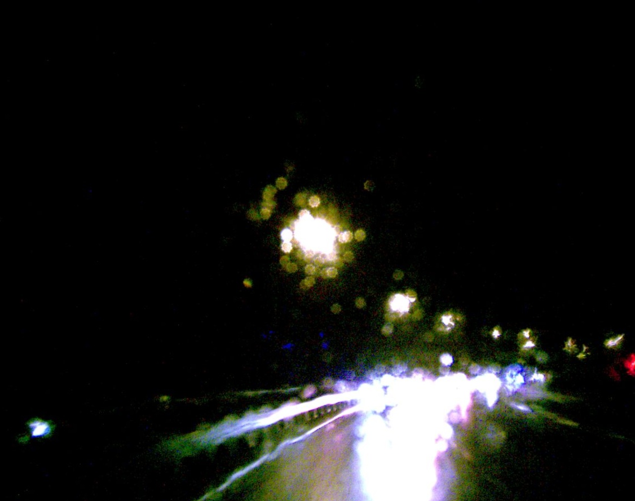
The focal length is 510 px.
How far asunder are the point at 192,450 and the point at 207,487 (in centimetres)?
58

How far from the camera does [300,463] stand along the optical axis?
9.20 metres

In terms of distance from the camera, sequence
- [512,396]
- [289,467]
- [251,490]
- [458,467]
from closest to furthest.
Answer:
[251,490] < [458,467] < [289,467] < [512,396]

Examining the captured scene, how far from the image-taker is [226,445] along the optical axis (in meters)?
8.69

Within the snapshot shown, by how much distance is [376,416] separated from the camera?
796 inches

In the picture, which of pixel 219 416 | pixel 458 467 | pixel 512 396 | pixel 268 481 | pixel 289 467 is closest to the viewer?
pixel 268 481

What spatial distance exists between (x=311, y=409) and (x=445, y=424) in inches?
178

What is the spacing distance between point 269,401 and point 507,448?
13712 mm

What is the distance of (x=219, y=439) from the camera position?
333 inches

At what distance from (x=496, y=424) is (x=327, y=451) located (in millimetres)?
7366

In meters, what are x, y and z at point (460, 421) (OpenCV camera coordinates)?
(4.92, 5.74, 16.76)

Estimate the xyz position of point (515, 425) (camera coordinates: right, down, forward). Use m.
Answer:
(5.98, 5.14, 14.50)

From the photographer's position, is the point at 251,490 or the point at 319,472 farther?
the point at 319,472

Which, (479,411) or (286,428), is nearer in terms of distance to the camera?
(286,428)

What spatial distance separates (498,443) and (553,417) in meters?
6.37

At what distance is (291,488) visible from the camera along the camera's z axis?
23.6ft

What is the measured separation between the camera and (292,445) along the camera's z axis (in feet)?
38.0

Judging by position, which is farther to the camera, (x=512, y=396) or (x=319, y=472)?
(x=512, y=396)

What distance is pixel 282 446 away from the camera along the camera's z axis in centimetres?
1147

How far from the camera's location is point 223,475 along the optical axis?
8.01 m

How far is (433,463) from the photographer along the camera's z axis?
8.89 meters

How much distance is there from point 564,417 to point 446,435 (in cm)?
547

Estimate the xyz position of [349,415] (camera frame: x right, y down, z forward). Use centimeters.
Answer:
(130, 664, 2041)
